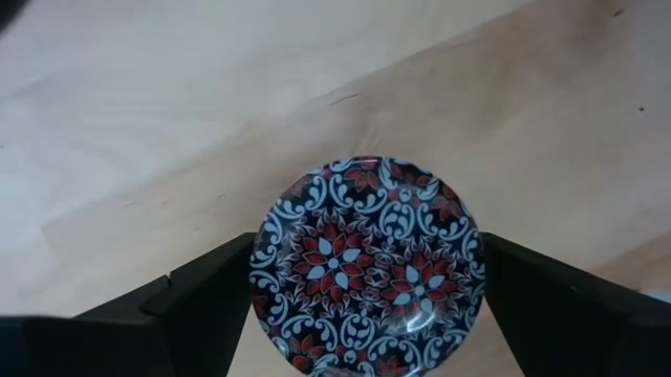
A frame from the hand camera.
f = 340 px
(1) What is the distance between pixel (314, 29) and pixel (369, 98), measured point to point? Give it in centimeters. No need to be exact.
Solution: The real-world distance between pixel (314, 29) and pixel (369, 98) is approximately 3 cm.
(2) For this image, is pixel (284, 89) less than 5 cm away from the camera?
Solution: no
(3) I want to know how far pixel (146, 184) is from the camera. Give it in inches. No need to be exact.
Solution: From where the picture was taken, pixel (146, 184) is about 4 in away.
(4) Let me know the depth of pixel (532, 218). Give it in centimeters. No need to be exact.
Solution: The distance from the camera to pixel (532, 218) is 13 cm.
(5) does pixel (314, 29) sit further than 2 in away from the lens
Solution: yes
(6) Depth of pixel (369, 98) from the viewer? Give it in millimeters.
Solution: The camera sees pixel (369, 98) at a depth of 117 mm.
